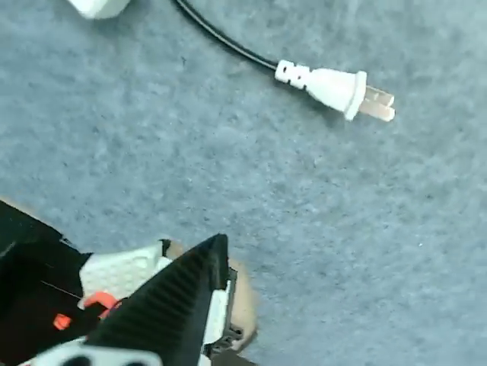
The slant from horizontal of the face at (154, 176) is 0 degrees.
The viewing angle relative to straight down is 33 degrees.
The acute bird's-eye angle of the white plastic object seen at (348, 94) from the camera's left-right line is 22 degrees.
